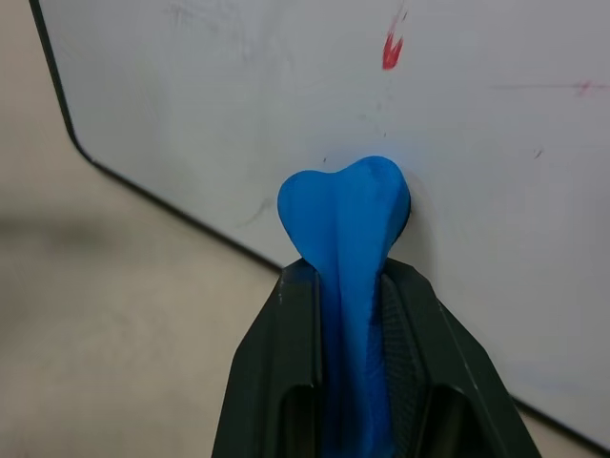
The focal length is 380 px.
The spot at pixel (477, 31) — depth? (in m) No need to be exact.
0.08

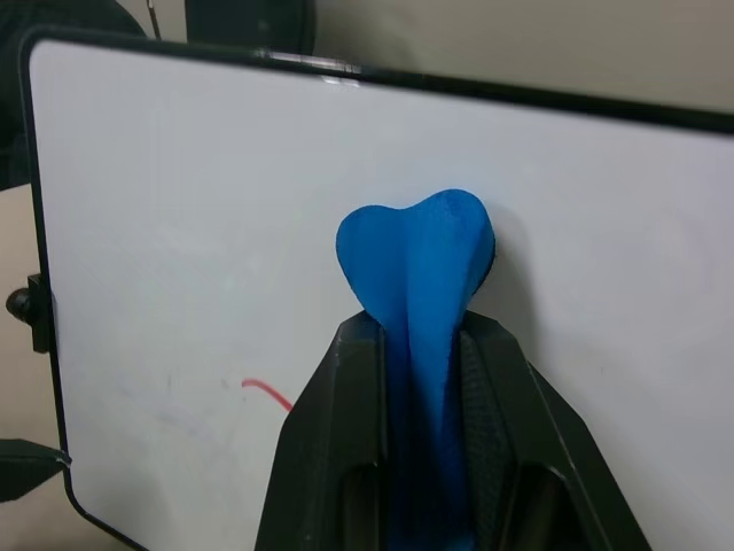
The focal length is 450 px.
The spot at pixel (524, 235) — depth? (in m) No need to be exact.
0.10

